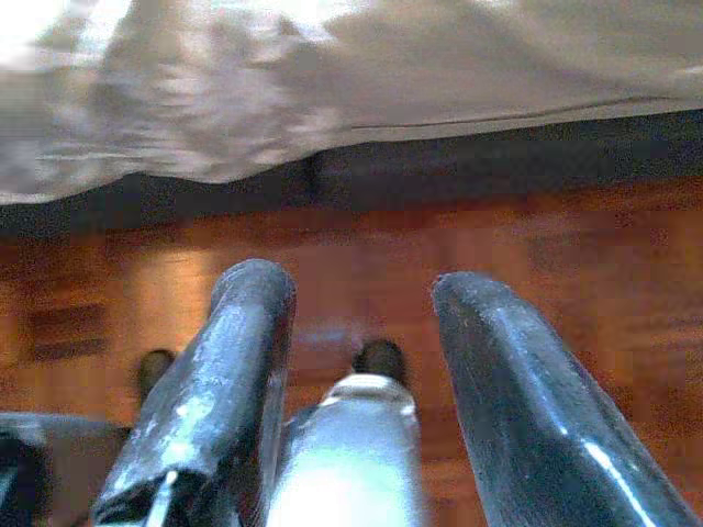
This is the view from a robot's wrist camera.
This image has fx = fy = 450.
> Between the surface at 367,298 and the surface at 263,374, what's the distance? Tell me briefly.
approx 621 millimeters
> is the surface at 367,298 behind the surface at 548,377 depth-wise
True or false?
True.
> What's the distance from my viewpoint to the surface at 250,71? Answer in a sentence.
The depth is 280 millimeters.
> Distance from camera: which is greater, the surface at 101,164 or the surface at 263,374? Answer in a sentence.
The more distant is the surface at 101,164.
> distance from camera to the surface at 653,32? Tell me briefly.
Looks like 288 millimeters.
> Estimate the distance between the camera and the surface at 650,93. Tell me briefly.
Around 351 millimeters.
